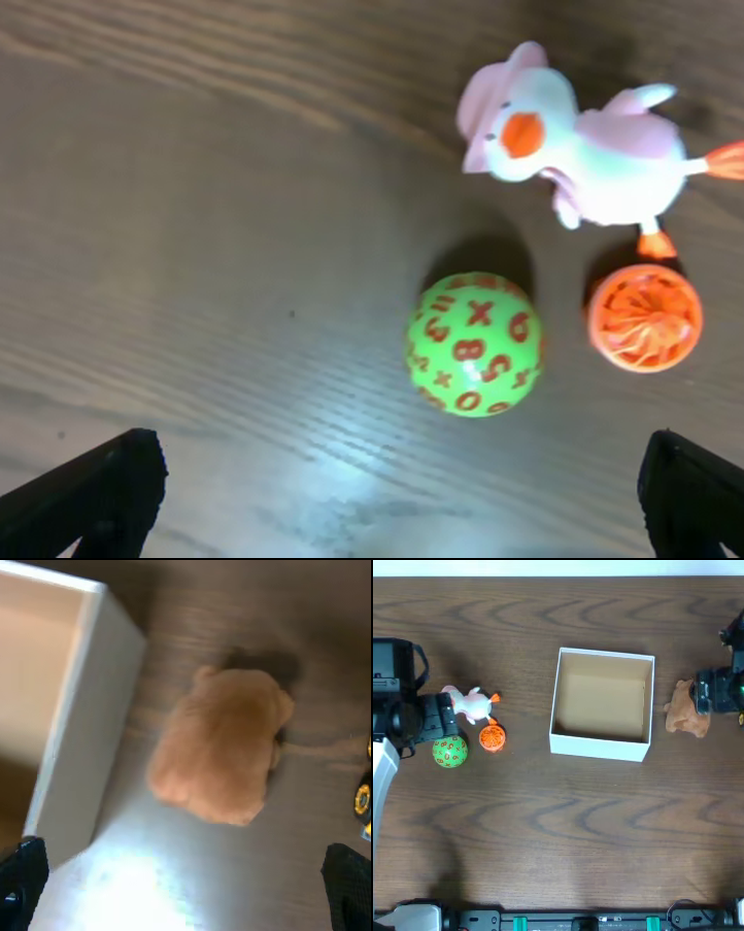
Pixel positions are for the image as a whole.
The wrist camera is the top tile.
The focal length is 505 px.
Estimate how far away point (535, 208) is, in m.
0.27
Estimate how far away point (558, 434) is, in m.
0.27
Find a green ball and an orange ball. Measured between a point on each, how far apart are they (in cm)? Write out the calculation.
Green ball: at (475, 341), depth ≈ 20.6 cm
Orange ball: at (644, 316), depth ≈ 23.6 cm
Difference in the image plane ≈ 8.5 cm
Depth difference = 23.6 − 20.6 = 3.0 cm
Straight-line distance = √(difference in the image plane² + depth difference²) = √(8.5² + 3.0²) = 9.0 cm
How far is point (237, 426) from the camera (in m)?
0.28
